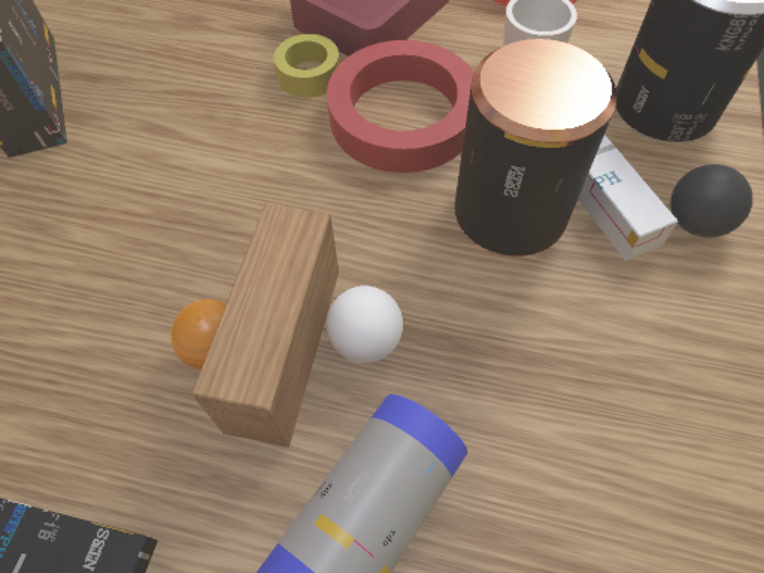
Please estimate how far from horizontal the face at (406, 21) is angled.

90°

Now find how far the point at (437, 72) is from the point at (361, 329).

23 cm

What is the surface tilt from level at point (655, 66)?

90°

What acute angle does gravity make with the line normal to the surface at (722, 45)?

90°

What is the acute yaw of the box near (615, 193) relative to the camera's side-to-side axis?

66°

